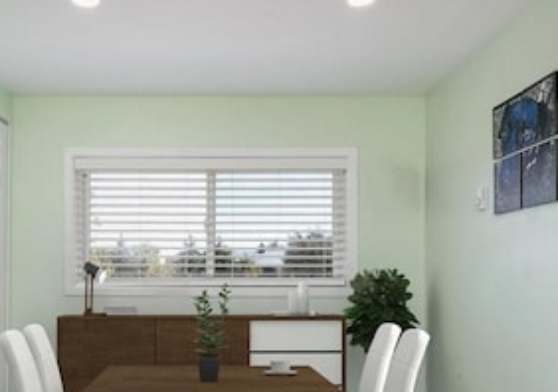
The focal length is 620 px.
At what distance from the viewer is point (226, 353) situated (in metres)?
4.23

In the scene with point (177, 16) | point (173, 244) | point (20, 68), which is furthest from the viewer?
point (173, 244)

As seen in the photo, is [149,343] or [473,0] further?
[149,343]

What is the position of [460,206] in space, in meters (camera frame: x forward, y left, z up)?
(4.33, -1.17, -0.09)

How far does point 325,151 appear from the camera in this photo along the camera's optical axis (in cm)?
489

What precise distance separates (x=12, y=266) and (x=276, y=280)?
2002 millimetres

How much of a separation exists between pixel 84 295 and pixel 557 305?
3.12 meters

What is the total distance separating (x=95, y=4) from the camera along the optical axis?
311cm

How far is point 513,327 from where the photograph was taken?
11.4ft

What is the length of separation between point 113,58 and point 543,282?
2.73m

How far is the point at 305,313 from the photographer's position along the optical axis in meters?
4.44

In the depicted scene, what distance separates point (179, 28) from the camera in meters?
3.46

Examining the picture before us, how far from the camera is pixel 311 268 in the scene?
4.85 metres

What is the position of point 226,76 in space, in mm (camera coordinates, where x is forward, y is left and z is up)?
(4332, 378, 808)

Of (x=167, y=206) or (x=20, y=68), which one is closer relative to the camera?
(x=20, y=68)

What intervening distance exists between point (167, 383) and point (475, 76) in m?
2.78

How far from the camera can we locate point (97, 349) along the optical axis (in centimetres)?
405

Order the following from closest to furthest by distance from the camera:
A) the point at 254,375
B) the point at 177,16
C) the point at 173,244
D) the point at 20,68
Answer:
the point at 254,375 → the point at 177,16 → the point at 20,68 → the point at 173,244

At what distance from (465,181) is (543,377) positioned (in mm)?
1481

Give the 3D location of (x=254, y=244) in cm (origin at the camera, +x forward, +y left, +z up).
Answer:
(482, 21, -38)

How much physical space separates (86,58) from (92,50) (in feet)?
0.50

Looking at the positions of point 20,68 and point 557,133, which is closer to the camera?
point 557,133

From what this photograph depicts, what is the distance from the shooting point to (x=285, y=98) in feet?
16.0
